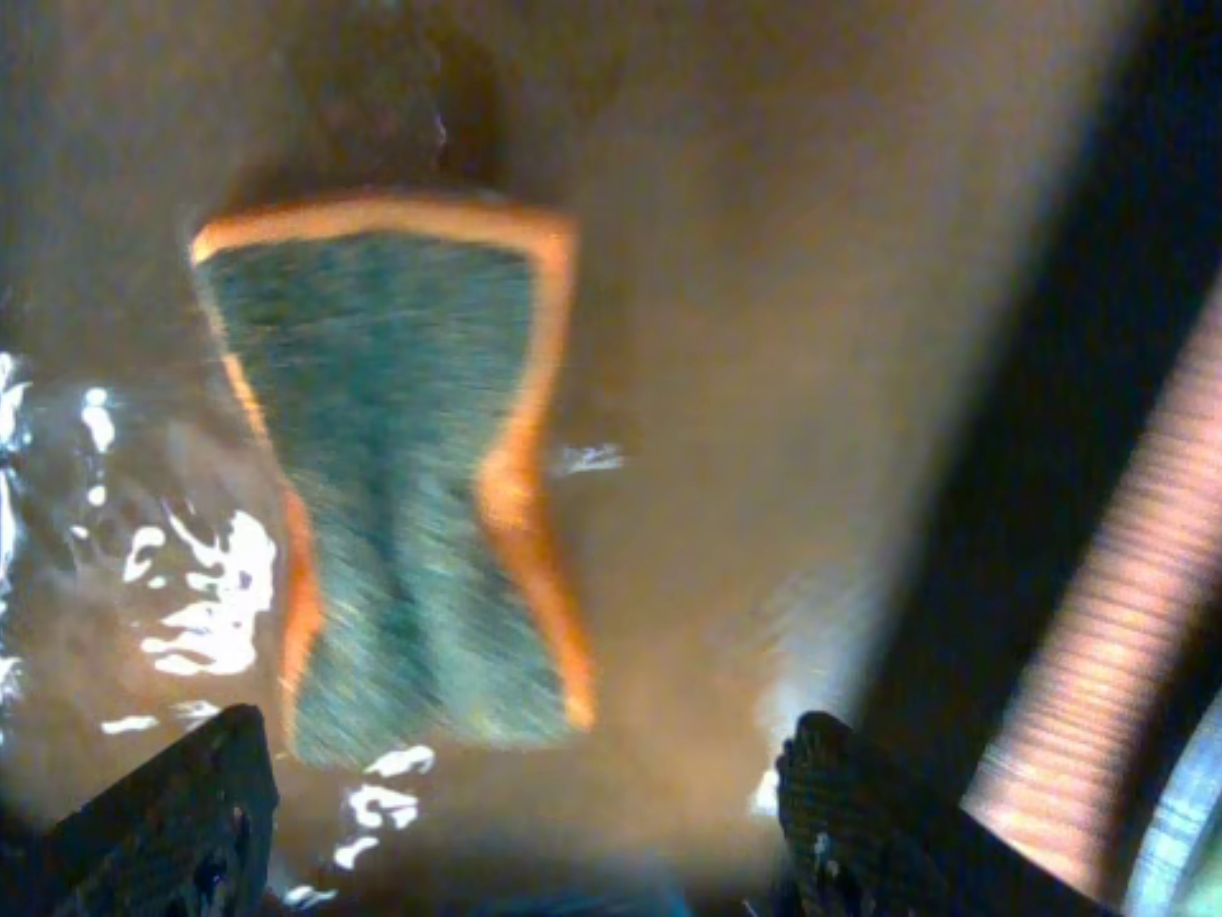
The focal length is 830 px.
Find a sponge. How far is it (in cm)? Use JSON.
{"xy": [383, 296], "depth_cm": 11.9}
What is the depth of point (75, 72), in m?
0.125
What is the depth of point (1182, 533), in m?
0.181
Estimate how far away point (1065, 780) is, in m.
0.204
